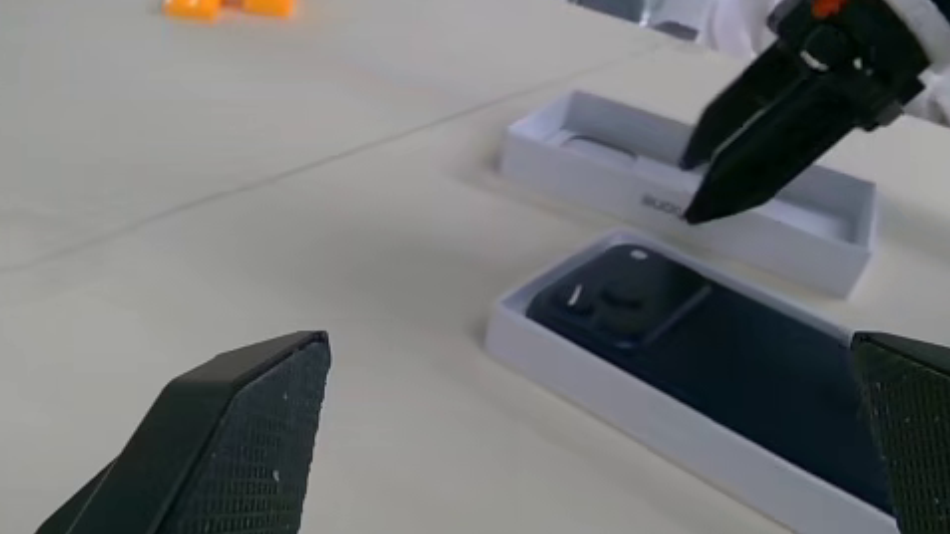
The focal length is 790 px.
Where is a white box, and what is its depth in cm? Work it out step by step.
Location: (610, 172)
Opposite edges: (518, 122), (873, 247)
Size in the image = √((873 - 518)² + (247 - 122)²) = 376 px
Real size ≈ 17.9 cm
Depth = focal length · real size / size in the image = 790 · 17.9 / 376 = 37.6 cm
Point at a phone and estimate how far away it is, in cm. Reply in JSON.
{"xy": [628, 301], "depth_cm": 27.5}
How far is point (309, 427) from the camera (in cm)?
9.6
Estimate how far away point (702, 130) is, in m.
0.363
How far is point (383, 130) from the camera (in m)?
0.420
